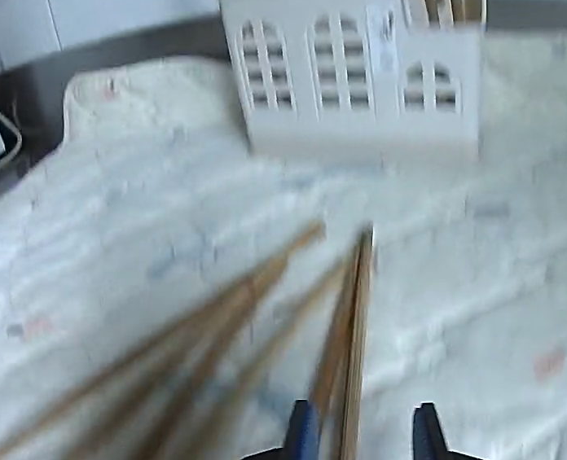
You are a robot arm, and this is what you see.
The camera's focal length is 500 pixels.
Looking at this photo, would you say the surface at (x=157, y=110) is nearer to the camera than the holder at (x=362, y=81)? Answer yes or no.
no
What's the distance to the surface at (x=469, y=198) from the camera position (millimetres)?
312 millimetres
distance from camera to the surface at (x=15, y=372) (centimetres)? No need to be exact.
26 centimetres
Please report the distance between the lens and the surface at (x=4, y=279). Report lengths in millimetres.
347 millimetres
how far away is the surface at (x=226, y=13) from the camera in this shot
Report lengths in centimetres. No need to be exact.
36 centimetres
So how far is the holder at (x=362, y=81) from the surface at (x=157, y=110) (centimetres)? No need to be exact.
29 centimetres
